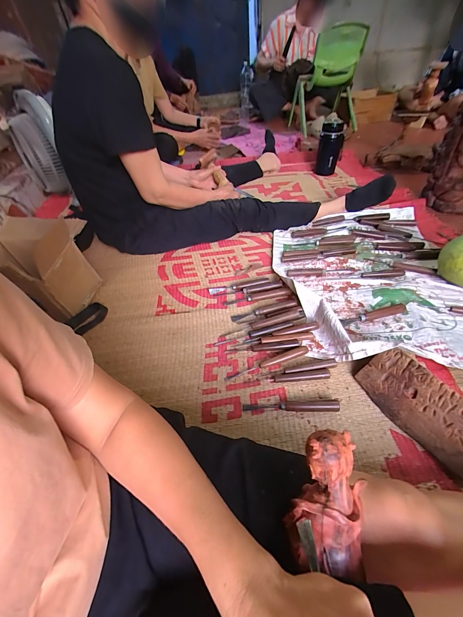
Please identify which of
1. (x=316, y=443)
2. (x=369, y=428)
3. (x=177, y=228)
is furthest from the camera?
(x=177, y=228)

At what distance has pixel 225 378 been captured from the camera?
1.780ft

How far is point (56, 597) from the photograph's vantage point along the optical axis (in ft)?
0.663

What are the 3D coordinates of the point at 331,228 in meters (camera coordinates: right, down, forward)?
(0.342, -0.274, 0.886)

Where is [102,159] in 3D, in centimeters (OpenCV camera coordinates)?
(-31.5, -36.3, 63.2)

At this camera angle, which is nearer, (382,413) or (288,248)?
(382,413)

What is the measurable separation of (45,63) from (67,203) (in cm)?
93.5

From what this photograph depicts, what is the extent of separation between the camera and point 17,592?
170 millimetres

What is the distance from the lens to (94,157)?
0.628 metres

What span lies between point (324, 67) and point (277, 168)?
698 millimetres

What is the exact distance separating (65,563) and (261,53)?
2132mm

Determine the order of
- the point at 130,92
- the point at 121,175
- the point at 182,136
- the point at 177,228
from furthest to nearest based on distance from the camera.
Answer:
the point at 182,136 > the point at 177,228 > the point at 121,175 > the point at 130,92

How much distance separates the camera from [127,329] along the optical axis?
64.4cm

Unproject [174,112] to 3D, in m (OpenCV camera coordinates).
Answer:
(-0.343, -1.179, 1.554)

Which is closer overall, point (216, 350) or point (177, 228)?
point (216, 350)

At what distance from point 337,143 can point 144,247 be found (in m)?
0.970

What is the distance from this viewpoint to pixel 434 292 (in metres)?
0.656

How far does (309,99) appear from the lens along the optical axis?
1.770 m

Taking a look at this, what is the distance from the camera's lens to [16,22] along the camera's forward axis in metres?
1.423

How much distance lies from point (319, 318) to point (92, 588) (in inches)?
21.49

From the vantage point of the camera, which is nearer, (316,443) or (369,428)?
(316,443)

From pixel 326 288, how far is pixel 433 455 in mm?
410

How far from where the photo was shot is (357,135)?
1555 millimetres
